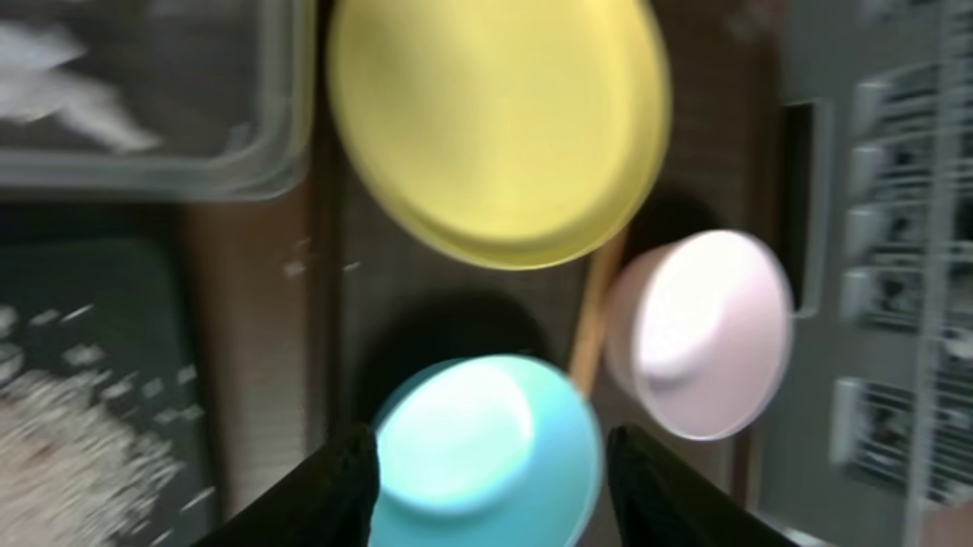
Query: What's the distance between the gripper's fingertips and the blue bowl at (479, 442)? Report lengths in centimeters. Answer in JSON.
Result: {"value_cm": 18.2}
